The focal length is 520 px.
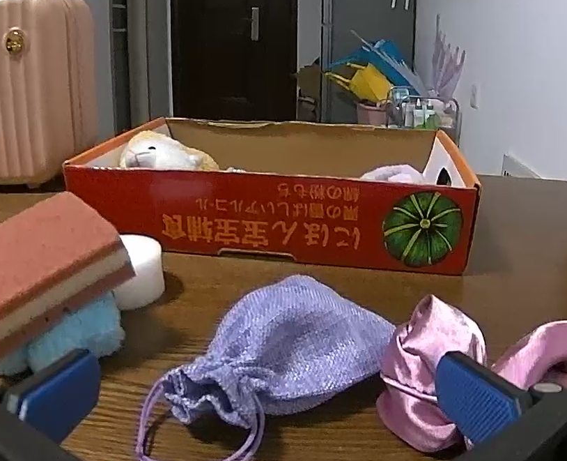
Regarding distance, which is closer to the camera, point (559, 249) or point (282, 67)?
point (559, 249)

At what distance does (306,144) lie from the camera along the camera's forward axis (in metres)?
0.592

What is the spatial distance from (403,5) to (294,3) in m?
1.932

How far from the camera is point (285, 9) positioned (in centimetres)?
454.0

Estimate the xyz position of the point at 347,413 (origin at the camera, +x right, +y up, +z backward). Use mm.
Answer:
(32, -90, -244)

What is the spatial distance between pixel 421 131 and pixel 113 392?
44.2cm

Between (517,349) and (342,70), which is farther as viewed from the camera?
(342,70)

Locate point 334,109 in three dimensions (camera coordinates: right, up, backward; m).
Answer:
(0.309, 0.722, -3.053)

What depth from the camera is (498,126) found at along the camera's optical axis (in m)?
1.597

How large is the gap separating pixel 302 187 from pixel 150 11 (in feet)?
14.026

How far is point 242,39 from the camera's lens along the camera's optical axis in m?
4.656

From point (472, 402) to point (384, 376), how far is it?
0.119 meters

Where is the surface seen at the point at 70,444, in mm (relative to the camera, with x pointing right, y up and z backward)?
(-99, -100, -213)

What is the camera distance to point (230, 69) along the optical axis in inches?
187.53

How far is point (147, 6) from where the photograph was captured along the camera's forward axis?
394.3 centimetres

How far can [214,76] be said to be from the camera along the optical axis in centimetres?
478.8

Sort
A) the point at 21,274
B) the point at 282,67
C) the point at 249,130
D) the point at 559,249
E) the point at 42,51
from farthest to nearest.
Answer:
the point at 282,67, the point at 249,130, the point at 42,51, the point at 559,249, the point at 21,274

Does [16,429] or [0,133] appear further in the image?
[0,133]

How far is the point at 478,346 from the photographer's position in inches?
8.48

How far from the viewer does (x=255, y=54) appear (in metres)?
4.702

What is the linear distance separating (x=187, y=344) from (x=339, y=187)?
0.155 metres

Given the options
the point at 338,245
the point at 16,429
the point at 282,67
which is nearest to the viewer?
the point at 16,429

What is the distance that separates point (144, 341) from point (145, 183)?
0.141 m
